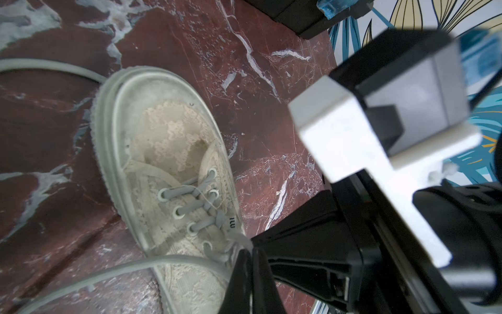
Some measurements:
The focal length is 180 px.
Along the gripper's pointing direction, how far is the fingertip plane from the shoe @ (x=157, y=141)? Give it in centimetres. Format: JSON
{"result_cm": 6.2}
is the shoe @ (x=157, y=141) left of the jaws
Format: JSON
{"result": true}
In the end effector frame, what up/down move lines me up with the shoe @ (x=157, y=141)? Give it in centimetres. Format: JSON Use signs: + is down.
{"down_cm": -3.7}
